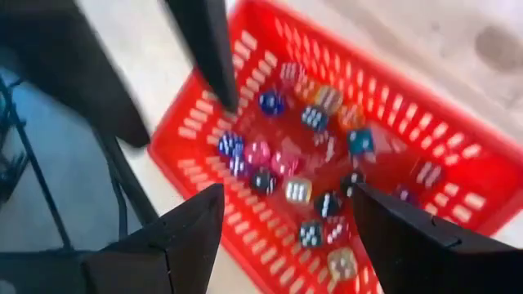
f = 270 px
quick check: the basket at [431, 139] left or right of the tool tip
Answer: right
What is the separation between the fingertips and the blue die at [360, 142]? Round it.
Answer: 0.07 meters
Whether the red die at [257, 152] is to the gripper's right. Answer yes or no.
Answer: no
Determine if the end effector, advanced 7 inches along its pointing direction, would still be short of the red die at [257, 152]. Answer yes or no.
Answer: no
